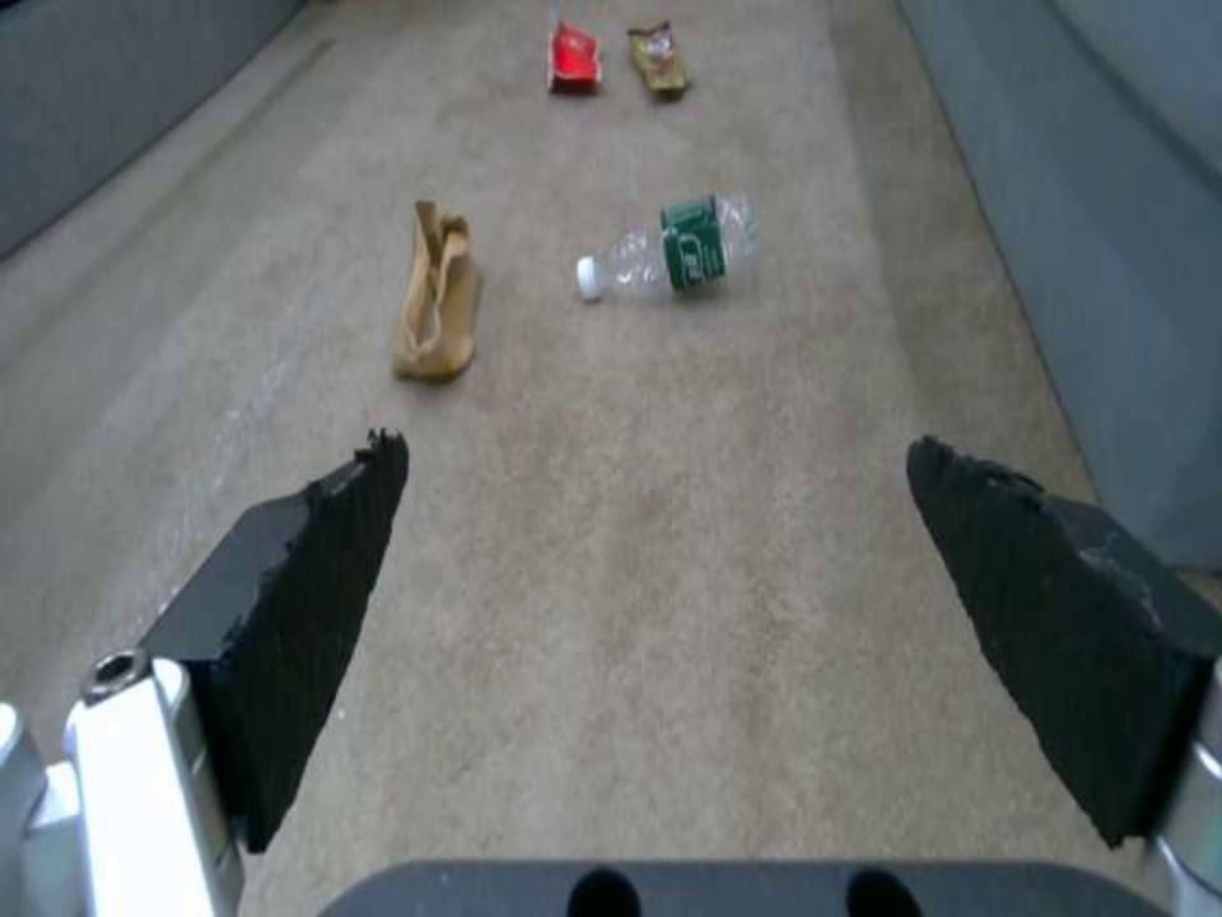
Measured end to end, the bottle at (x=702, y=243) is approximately 18 centimeters.
